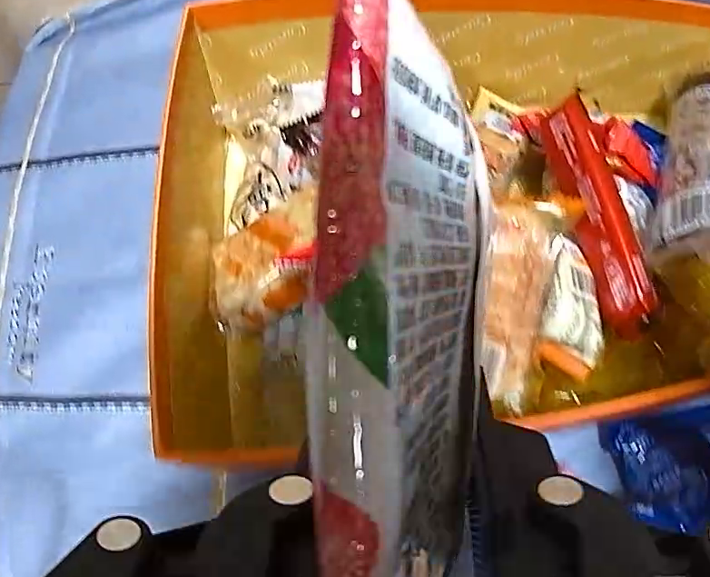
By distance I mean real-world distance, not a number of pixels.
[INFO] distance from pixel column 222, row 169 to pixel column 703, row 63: 314 mm
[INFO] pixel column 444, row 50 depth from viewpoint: 293 mm
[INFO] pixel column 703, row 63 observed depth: 290 mm
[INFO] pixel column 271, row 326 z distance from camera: 279 mm
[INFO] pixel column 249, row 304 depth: 262 mm
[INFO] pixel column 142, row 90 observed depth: 364 mm
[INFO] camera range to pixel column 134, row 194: 337 mm
